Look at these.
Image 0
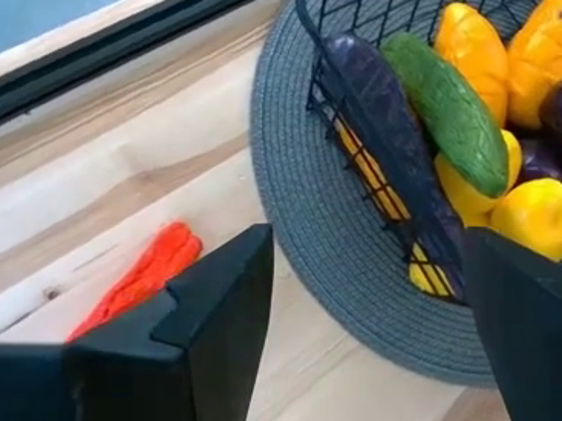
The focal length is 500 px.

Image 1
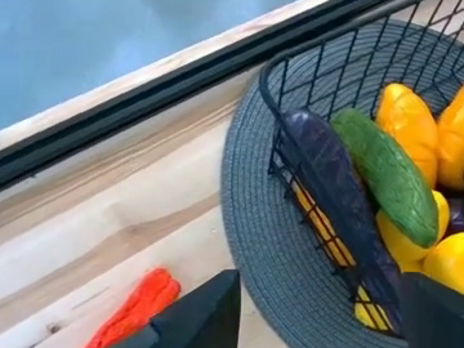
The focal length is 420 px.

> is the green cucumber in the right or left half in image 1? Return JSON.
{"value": "right"}
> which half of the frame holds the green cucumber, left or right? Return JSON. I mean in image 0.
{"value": "right"}
